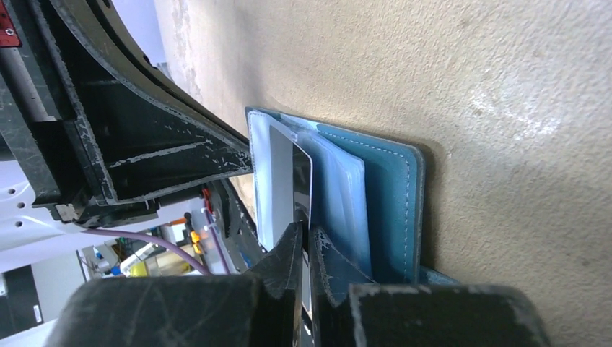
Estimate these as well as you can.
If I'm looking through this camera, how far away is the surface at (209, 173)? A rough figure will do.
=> 184 mm
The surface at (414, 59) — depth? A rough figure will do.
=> 85 mm
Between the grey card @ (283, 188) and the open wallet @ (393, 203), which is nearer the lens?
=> the open wallet
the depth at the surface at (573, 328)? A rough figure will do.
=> 67 mm
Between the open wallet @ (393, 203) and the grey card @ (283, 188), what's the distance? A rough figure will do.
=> 80 mm
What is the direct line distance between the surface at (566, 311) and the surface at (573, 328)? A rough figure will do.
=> 4 mm
